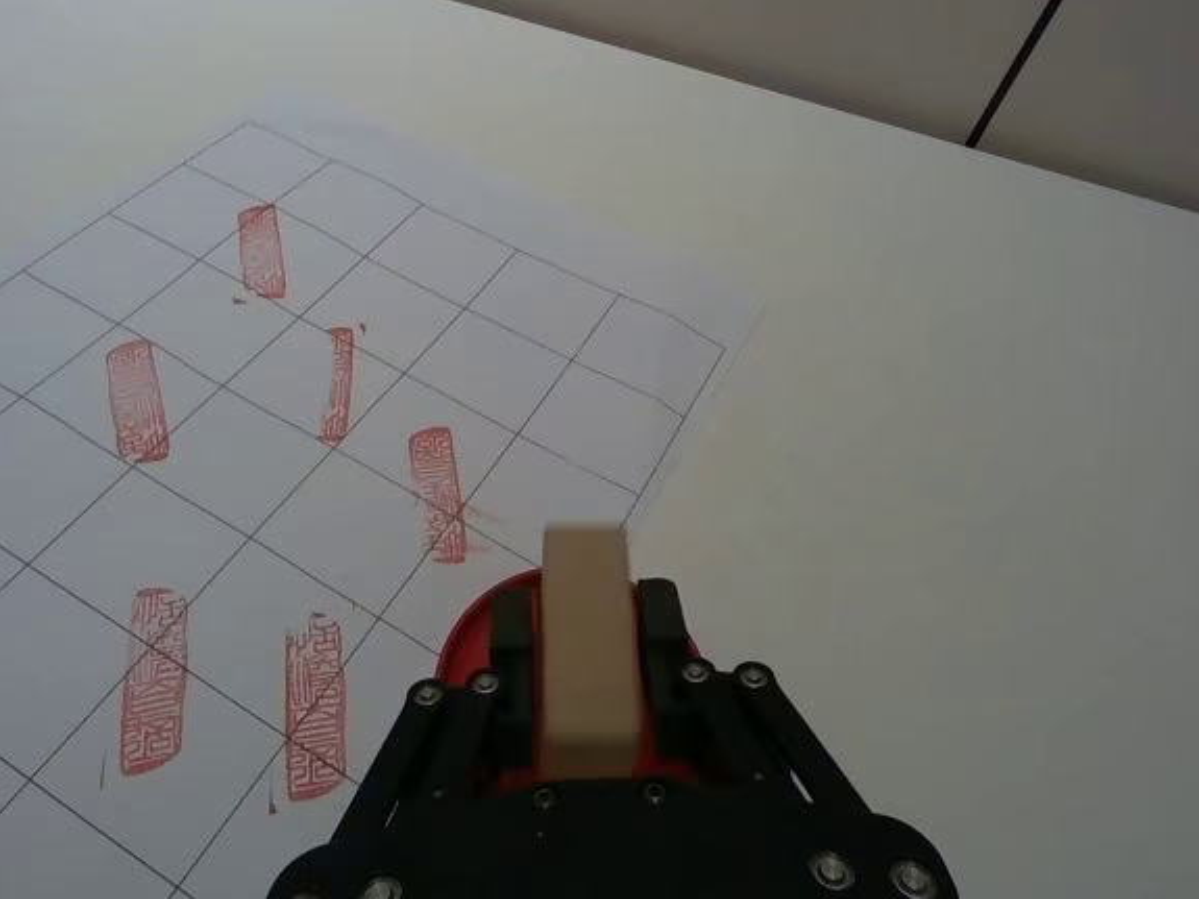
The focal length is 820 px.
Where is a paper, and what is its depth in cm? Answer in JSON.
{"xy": [224, 455], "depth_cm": 23.2}
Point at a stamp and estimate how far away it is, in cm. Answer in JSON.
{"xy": [155, 681], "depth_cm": 19.4}
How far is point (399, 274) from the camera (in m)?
0.280
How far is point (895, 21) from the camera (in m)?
0.349
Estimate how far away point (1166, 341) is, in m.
0.310
